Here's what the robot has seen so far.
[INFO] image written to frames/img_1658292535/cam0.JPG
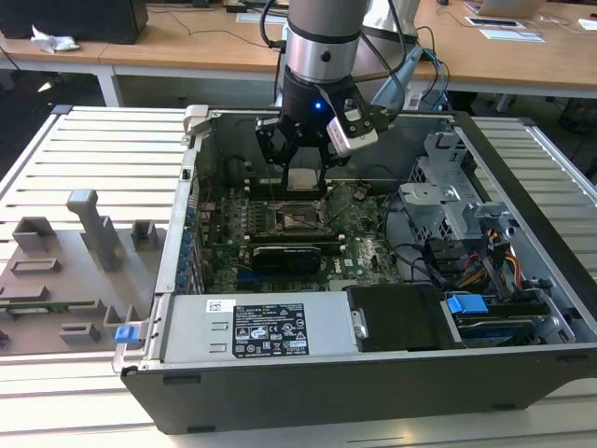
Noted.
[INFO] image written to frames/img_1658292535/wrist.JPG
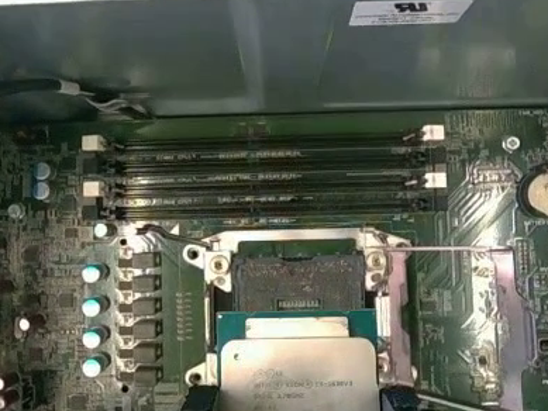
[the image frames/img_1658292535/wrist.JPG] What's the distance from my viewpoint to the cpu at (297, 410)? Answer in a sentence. The depth is 15.3 cm.
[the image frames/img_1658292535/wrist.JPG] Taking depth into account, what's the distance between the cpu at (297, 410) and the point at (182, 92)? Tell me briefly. Just about 13.1 cm.
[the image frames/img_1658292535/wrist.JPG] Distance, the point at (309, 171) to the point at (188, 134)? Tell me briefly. About 5.8 cm, straight-line.
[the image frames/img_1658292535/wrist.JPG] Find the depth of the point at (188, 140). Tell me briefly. Close to 25.5 cm.
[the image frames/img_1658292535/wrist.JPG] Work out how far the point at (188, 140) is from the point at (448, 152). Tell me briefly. ~11.9 cm
